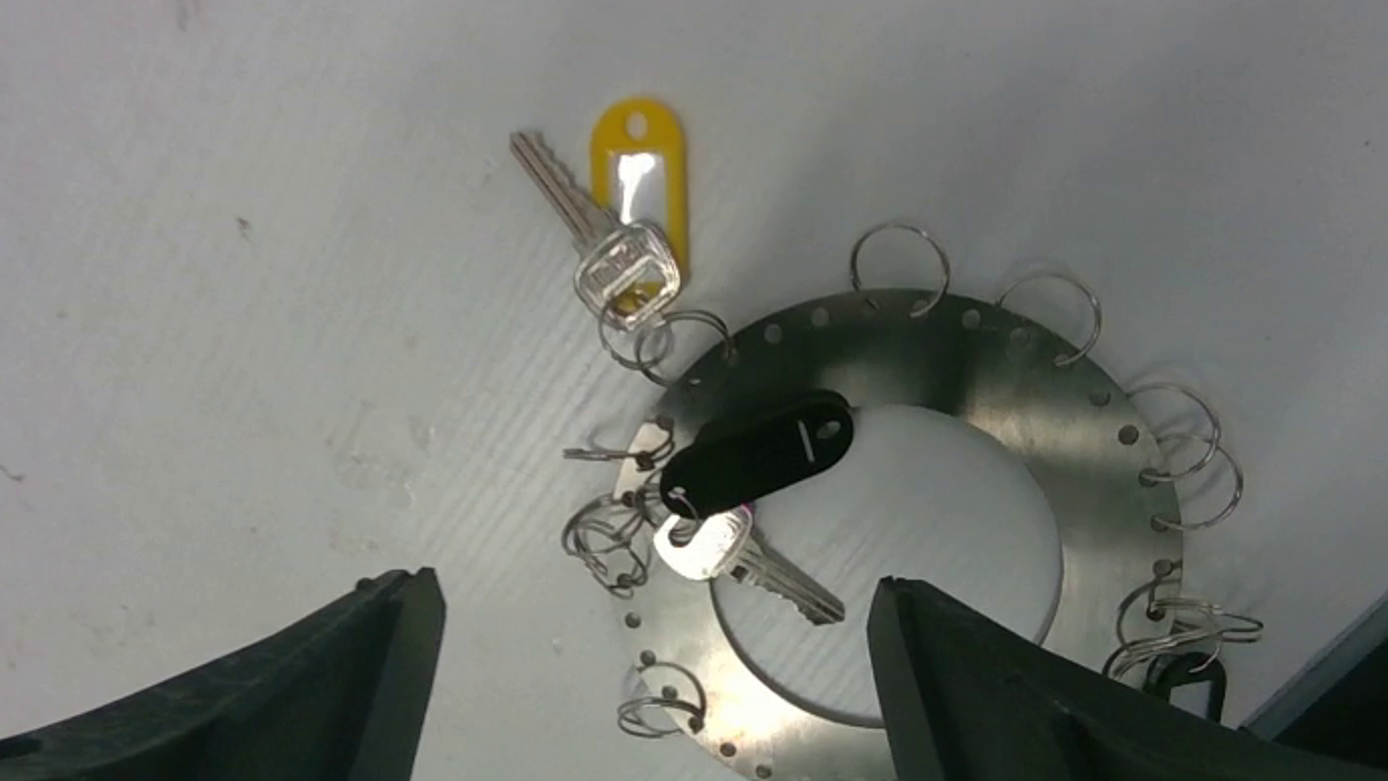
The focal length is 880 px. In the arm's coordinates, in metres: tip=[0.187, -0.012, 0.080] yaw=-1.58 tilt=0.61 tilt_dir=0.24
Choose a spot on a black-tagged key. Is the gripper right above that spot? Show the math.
Black-tagged key: pixel (755, 453)
Spot straight below the gripper: (701, 479)
Error right in the picture ≈ 0.013 m
Error up in the picture ≈ 0.006 m
Picture right, in the arm's axes = (cos(yaw), sin(yaw)) = (cos(-1.58), sin(-1.58)) = (-0.009, -1.000)
Picture up, in the arm's axes = (-sin(yaw), cos(yaw)) = (1.000, -0.009)
Move = error right × picture right + error up × picture up = 0.013 × (-0.009, -1.000) + 0.006 × (1.000, -0.009) = (0.006, -0.013) m
Target = tip + move = (0.187, -0.012) + (0.006, -0.013) = (0.193, -0.025) m
Length of the move = √(0.006² + (-0.013)²) = 0.014 m
Lined up (within 0.02 m)? 0.014 < 0.02, so yes
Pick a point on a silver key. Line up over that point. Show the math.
Silver key: pixel (624, 272)
Spot straight below the gripper: (701, 479)
Error right in the picture ≈ -0.020 m
Error up in the picture ≈ 0.047 m
Picture right, in the arm's axes = (cos(yaw), sin(yaw)) = (cos(-1.58), sin(-1.58)) = (-0.009, -1.000)
Picture up, in the arm's axes = (-sin(yaw), cos(yaw)) = (1.000, -0.009)
Move = error right × picture right + error up × picture up = -0.020 × (-0.009, -1.000) + 0.047 × (1.000, -0.009) = (0.047, 0.020) m
Target = tip + move = (0.187, -0.012) + (0.047, 0.020) = (0.234, 0.008) m
Length of the move = √(0.047² + 0.020²) = 0.051 m
Already lined up (within 0.02 m)? 0.051 ≥ 0.02, so no
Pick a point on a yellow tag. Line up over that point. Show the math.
Yellow tag: pixel (636, 141)
Spot straight below the gripper: (701, 479)
Error right in the picture ≈ -0.018 m
Error up in the picture ≈ 0.077 m
Picture right, in the arm's axes = (cos(yaw), sin(yaw)) = (cos(-1.58), sin(-1.58)) = (-0.009, -1.000)
Picture up, in the arm's axes = (-sin(yaw), cos(yaw)) = (1.000, -0.009)
Move = error right × picture right + error up × picture up = -0.018 × (-0.009, -1.000) + 0.077 × (1.000, -0.009) = (0.077, 0.017) m
Target = tip + move = (0.187, -0.012) + (0.077, 0.017) = (0.264, 0.005) m
Length of the move = √(0.077² + 0.017²) = 0.079 m
Already lined up (within 0.02 m)? 0.079 ≥ 0.02, so no
